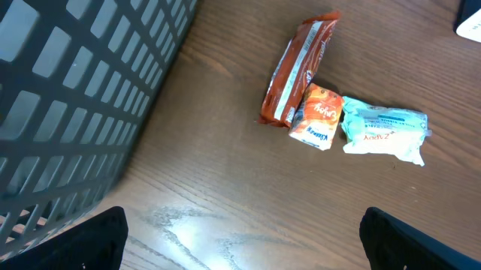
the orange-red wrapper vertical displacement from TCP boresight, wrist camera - 8 millimetres up.
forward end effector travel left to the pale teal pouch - 201 millimetres.
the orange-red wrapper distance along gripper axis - 245 millimetres.
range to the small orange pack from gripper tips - 238 millimetres.
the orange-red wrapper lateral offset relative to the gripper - 69 millimetres to the right.
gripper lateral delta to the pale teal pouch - 177 millimetres to the right.
